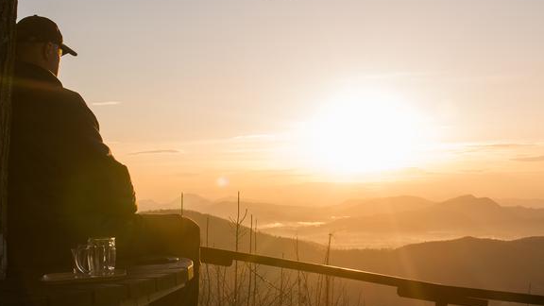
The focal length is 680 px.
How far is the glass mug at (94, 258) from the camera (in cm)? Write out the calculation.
Endpoints: (72, 256), (116, 256)
Real size ≈ 20.9 cm
Size in the image = 116 - 72 = 44 px
Distance from the camera = focal length · real size / size in the image = 680 · 20.9 / 44 = 323.0 cm
